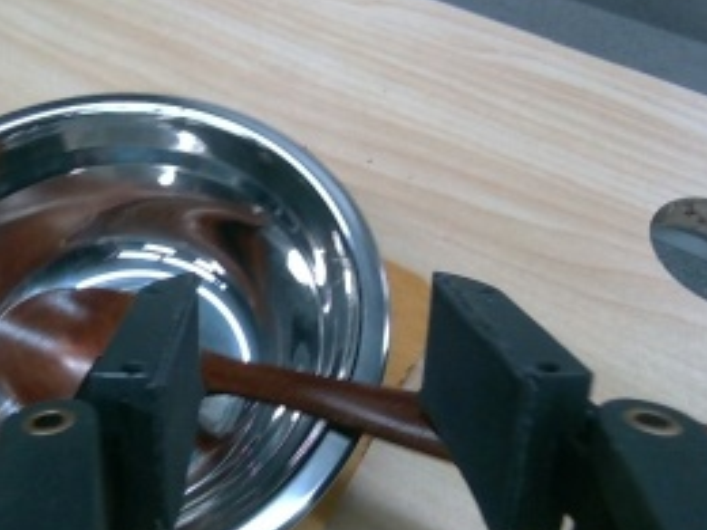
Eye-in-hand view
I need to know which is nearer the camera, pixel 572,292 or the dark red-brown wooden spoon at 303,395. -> The dark red-brown wooden spoon at 303,395.
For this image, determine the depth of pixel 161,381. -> 71 millimeters.
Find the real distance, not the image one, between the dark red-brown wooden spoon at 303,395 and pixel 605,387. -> 110 millimeters.
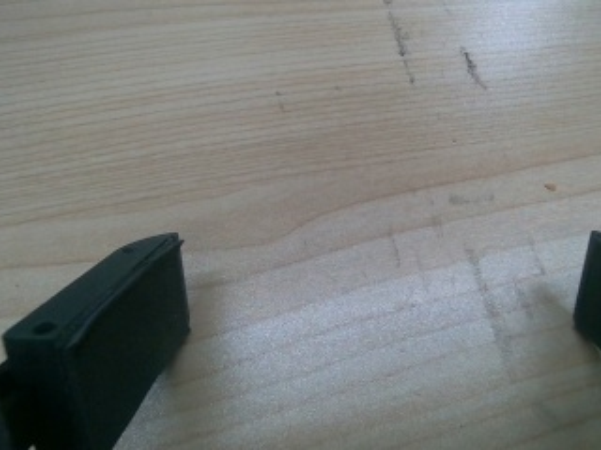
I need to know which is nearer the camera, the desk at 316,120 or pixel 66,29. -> The desk at 316,120.
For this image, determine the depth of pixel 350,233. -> 107 millimeters.
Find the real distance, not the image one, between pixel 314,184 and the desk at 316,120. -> 23 millimeters.
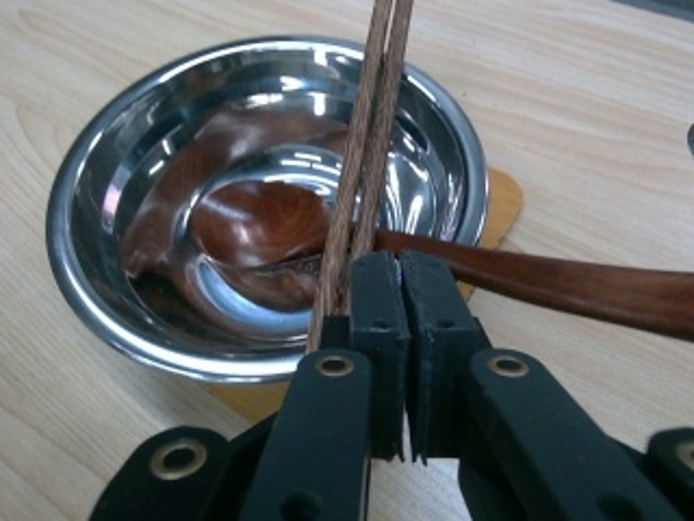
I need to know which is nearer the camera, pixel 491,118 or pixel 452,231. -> Pixel 452,231.
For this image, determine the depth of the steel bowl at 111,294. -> 133 millimeters.
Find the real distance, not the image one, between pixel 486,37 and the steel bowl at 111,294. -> 229 millimeters.
